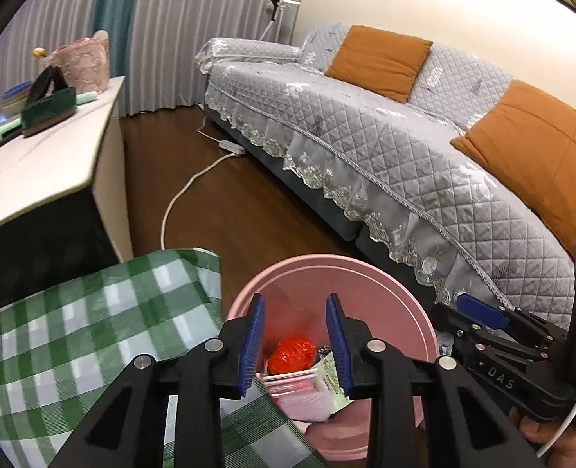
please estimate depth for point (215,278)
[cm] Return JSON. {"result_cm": 25.3}
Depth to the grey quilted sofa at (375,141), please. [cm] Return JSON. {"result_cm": 48.9}
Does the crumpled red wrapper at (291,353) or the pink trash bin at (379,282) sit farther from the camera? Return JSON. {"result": "crumpled red wrapper"}
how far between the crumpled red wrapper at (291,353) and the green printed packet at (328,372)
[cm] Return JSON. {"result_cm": 7.8}
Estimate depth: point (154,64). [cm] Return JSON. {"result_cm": 128.5}
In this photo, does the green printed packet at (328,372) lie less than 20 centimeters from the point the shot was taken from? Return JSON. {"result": false}
